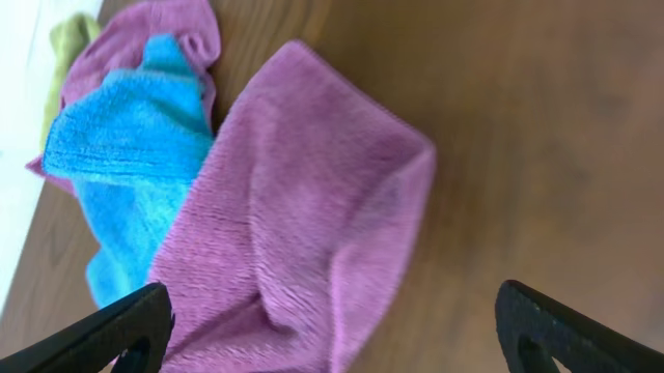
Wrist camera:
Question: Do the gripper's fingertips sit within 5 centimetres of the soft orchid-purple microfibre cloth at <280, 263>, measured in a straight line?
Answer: No

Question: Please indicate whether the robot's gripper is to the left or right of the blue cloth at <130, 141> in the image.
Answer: Right

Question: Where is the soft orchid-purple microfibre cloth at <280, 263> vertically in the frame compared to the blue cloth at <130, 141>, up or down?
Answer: Down

